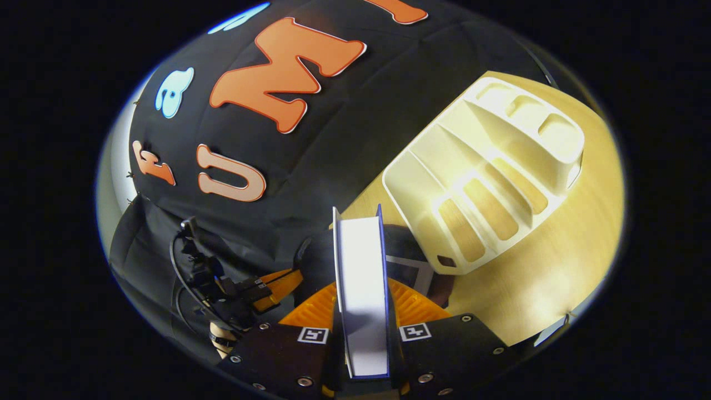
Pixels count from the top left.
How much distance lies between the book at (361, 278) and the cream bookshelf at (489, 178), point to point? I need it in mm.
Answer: Roughly 356 mm
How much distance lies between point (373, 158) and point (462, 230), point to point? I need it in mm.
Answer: Roughly 396 mm
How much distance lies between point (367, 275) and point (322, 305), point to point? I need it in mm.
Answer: Roughly 42 mm
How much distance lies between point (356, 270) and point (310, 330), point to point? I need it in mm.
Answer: Roughly 67 mm
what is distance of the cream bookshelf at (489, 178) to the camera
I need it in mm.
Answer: Roughly 301 mm
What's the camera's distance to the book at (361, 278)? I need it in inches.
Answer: Roughly 4.9 in
